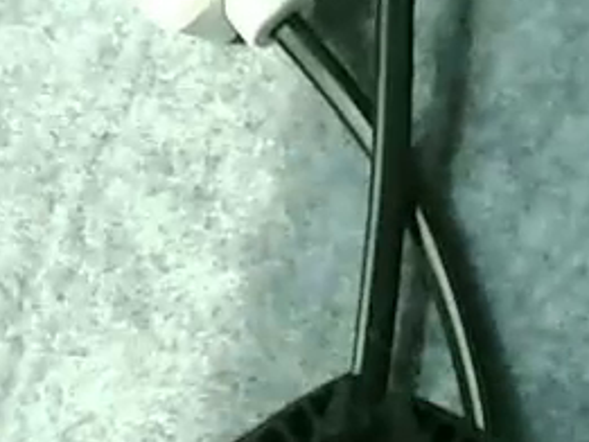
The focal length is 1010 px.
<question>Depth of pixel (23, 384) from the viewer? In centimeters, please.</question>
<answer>18.6</answer>
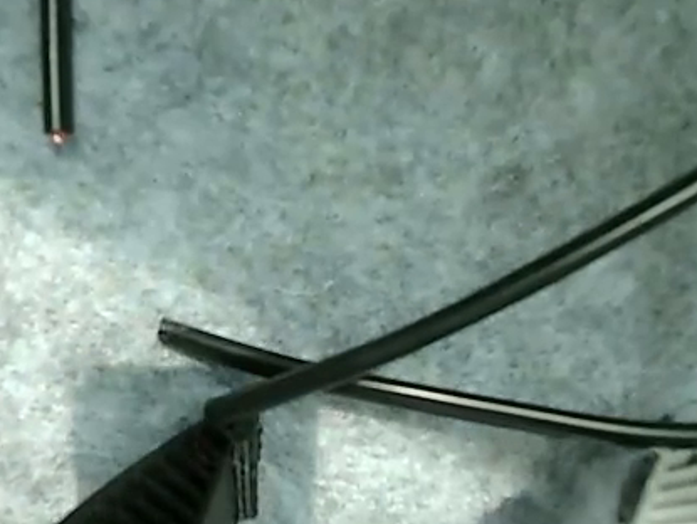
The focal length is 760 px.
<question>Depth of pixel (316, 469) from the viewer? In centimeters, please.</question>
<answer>12.5</answer>
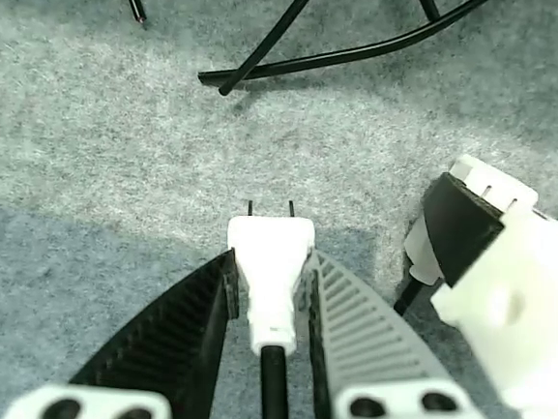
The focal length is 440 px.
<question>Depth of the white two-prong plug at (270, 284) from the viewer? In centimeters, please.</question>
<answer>12.4</answer>
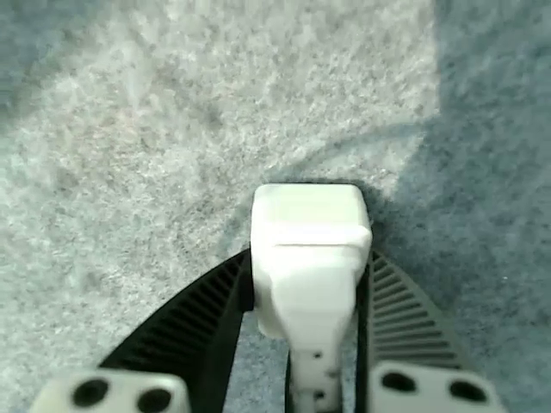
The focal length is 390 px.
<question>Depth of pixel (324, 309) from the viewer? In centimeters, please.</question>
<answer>9.9</answer>
